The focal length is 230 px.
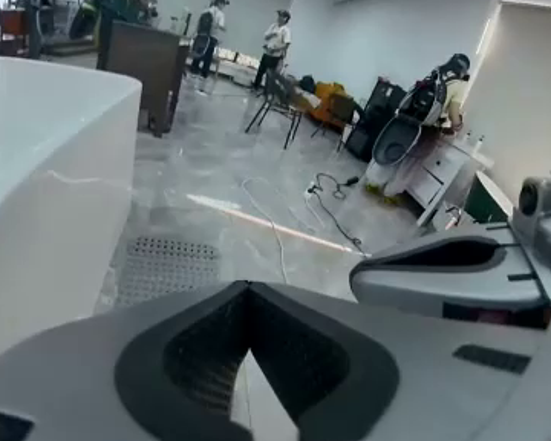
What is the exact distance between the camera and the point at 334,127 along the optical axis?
10.936 feet

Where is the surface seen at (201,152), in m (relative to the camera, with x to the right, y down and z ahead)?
(-0.513, -0.463, 1.495)

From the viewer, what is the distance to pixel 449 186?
1.688 metres

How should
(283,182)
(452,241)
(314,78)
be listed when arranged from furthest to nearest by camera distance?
(314,78), (283,182), (452,241)

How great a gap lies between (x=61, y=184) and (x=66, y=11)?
203.96 inches

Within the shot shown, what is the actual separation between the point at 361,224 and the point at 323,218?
317 mm

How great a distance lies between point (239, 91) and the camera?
347.4 centimetres

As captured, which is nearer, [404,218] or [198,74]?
[404,218]

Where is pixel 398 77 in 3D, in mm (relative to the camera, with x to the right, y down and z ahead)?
(1689, -1804, 2532)

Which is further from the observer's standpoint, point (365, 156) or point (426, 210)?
point (365, 156)

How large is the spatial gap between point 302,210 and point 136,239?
933mm

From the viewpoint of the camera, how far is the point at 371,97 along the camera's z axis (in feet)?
8.361

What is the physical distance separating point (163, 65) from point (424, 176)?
7.278 feet

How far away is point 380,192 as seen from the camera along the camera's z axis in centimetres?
205.9

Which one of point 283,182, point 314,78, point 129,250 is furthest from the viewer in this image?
point 314,78

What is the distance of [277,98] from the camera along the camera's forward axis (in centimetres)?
188.1

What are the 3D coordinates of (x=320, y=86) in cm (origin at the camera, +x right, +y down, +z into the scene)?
(88.3, -241.6, 377.5)

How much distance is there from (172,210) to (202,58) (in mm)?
3416

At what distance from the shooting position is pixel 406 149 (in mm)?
1593

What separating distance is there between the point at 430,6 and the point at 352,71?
157.0cm

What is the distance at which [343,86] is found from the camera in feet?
11.455

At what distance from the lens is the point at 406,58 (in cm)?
238.5

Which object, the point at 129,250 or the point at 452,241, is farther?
the point at 129,250
